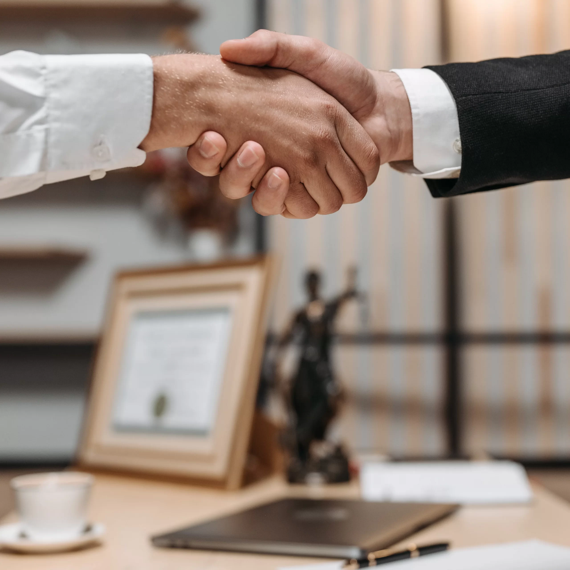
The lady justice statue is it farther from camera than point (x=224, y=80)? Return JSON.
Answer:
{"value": true}
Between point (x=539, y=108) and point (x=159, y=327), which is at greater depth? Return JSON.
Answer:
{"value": "point (x=159, y=327)"}
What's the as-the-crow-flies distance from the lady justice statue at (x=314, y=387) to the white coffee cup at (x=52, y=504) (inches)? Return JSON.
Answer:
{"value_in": 20.4}
